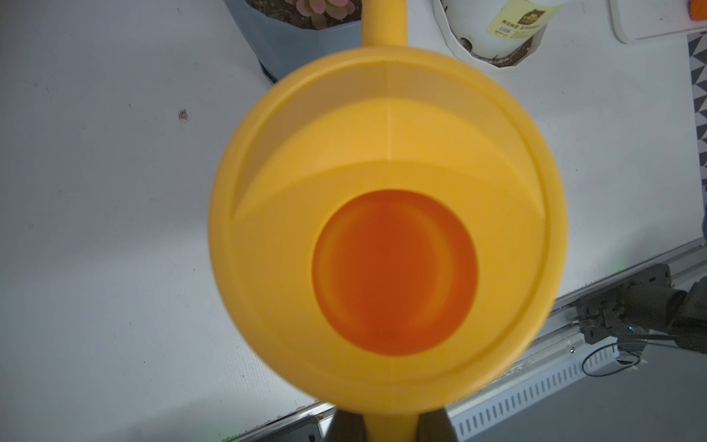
<question>Is pixel 583,217 nearer the camera than pixel 106,245, or is it the reverse?</question>
<answer>pixel 106,245</answer>
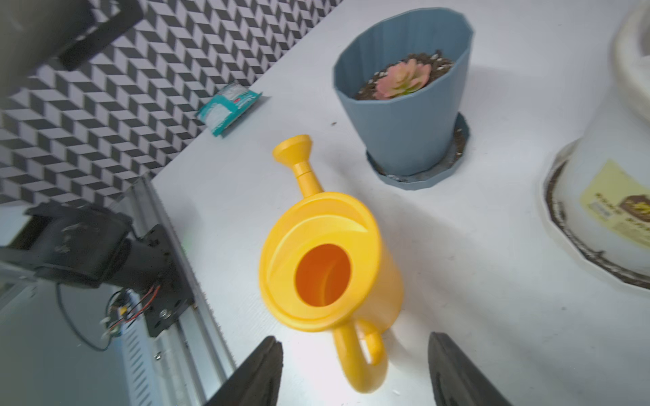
<question>Is pixel 337,201 nearer the camera than pixel 133,251, or is it the reverse?</question>
<answer>pixel 337,201</answer>
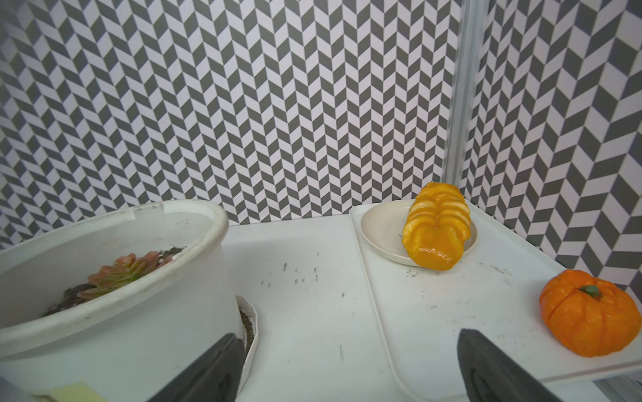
<question>Is pixel 425,16 nearer the camera than pixel 376,306, or is it the reverse?</question>
<answer>pixel 376,306</answer>
